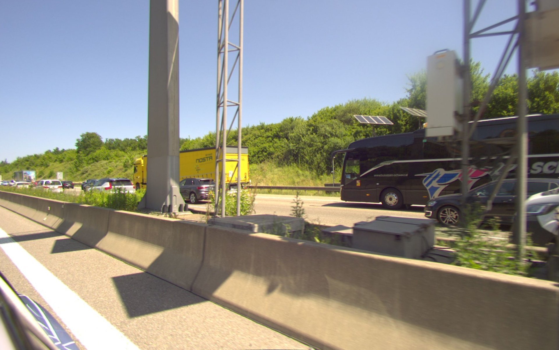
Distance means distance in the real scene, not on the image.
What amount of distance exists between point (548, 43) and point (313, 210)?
459 inches

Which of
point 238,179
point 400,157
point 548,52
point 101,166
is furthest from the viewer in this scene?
point 101,166

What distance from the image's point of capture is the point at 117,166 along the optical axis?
230ft

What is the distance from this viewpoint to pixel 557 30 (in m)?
2.26

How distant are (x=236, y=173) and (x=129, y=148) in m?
78.8

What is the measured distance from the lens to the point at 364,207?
14.8 meters

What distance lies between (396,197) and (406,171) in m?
1.24

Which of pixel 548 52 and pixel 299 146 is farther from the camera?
pixel 299 146

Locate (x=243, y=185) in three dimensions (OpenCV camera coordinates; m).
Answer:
(-0.65, 0.23, 5.92)

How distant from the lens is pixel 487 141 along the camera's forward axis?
8.40 feet

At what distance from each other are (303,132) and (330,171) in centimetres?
744

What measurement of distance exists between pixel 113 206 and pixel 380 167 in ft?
36.4

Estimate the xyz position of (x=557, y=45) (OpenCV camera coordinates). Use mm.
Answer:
(2404, -1058, 2472)

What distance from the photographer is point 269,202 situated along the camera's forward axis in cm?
1856

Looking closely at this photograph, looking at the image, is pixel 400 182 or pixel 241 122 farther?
pixel 400 182

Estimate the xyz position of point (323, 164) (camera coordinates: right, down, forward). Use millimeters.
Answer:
(4921, -975, 29429)

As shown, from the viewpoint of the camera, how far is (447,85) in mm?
2664

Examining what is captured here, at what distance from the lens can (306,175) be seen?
29976mm

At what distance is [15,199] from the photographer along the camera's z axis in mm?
13915

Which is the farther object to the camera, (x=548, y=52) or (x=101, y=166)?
(x=101, y=166)

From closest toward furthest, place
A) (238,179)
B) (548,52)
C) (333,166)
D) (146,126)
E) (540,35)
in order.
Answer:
(540,35)
(548,52)
(238,179)
(146,126)
(333,166)

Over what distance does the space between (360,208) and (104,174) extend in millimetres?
70484

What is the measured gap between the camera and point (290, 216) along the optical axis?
11.8 metres
